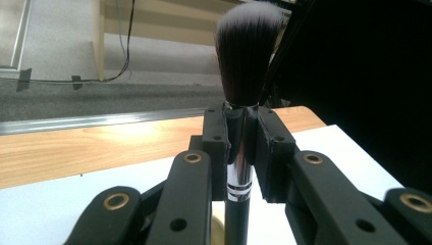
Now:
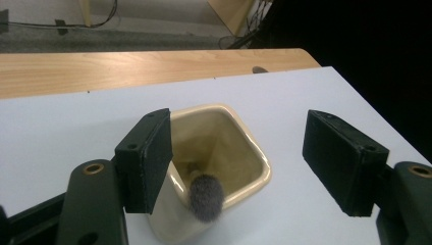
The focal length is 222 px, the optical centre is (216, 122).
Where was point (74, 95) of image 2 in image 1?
[66, 180]
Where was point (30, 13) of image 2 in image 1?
[50, 71]
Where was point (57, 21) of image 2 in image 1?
[73, 77]
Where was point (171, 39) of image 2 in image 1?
[178, 89]
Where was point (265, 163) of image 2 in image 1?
out of view
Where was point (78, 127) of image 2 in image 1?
[65, 218]
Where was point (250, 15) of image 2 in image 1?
hidden
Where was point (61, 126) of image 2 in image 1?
[46, 218]
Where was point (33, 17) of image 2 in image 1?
[52, 75]
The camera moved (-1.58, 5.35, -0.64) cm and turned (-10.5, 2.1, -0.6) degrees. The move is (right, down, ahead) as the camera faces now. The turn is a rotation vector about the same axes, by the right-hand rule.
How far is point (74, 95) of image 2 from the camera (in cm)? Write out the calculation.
In image 1: (66, 180)
Lens distortion: small
Corrected for the turn = (66, 180) rotated by (10.5, -2.1, 0.6) degrees = (58, 137)
Disparity in y = 137 - 95 = 42 px
Pixels from centre = 137 - 122 = 15 px
Depth = (focal length × move down - pixels from centre × move ahead) / disparity = (222 × 5.35 - 15 × (-0.64)) / 42 = (1187.7 - (-9.6)) / 42 = 1197.3 / 42 = 28.5 cm
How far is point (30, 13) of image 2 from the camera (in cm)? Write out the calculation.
In image 1: (50, 71)
Lens distortion: small
Corrected for the turn = (50, 71) rotated by (10.5, -2.1, 0.6) degrees = (26, 21)
Disparity in y = 21 - 13 = 8 px, too small to triangulate
Estimated depth ≈ 131.8 cm
